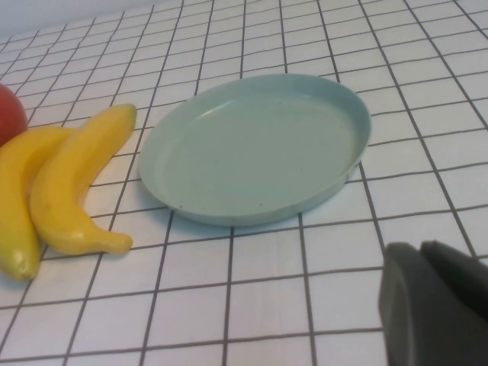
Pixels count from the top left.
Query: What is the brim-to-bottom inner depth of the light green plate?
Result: 1.5 centimetres
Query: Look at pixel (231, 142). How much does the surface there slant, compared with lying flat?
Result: 1 deg
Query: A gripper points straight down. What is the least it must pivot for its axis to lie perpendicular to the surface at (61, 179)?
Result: 27 deg
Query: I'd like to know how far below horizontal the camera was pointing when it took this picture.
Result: 39 deg
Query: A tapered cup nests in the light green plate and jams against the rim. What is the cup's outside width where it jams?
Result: 19.0 centimetres
